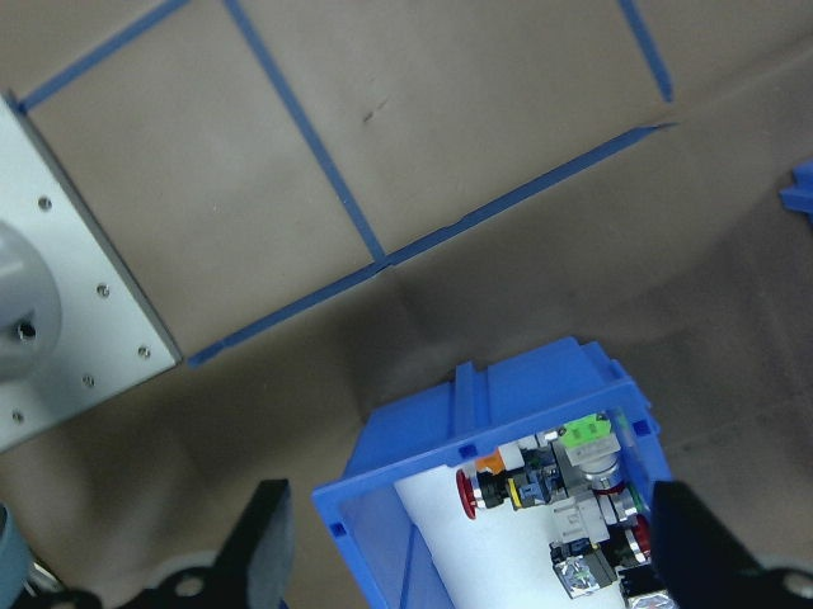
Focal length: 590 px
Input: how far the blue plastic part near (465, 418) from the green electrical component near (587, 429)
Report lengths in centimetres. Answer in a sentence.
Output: The distance from the blue plastic part near (465, 418) to the green electrical component near (587, 429) is 9.3 centimetres.
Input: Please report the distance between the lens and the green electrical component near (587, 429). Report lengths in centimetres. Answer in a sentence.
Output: The image puts the green electrical component near (587, 429) at a depth of 40.5 centimetres.
